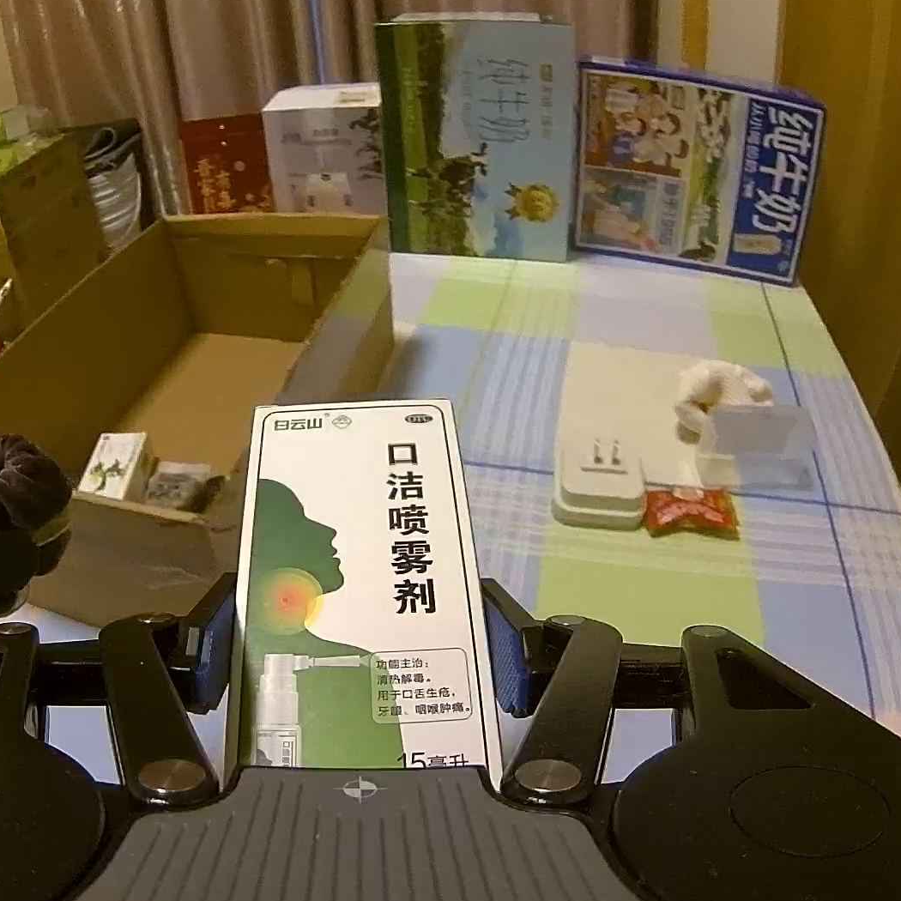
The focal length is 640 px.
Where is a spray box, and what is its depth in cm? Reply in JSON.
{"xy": [362, 646], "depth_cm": 11.4}
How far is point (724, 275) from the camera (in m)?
0.64
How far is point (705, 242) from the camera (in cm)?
62.4
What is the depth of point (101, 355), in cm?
48.6
